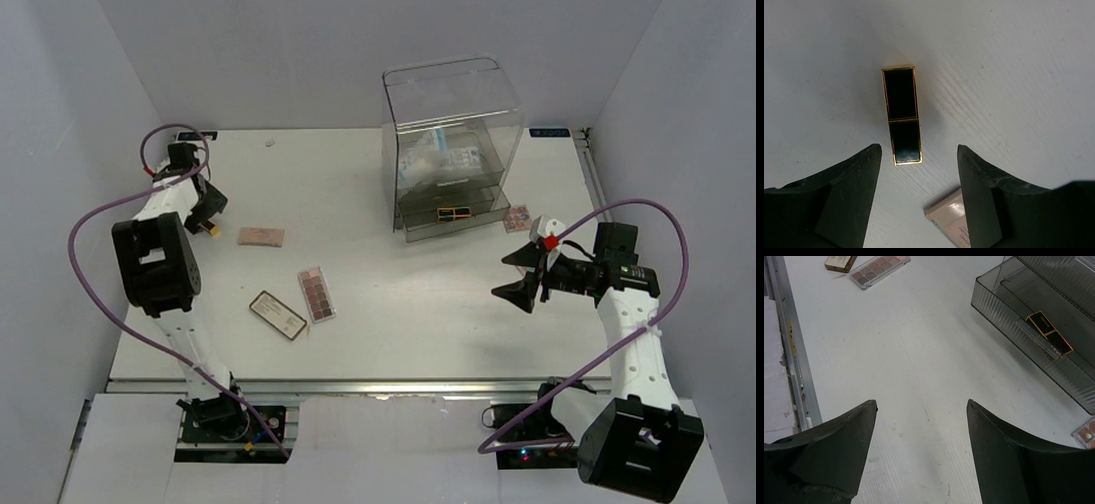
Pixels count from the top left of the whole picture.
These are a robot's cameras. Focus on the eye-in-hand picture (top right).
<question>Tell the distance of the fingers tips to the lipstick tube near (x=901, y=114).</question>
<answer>approx. 2.8 centimeters</answer>
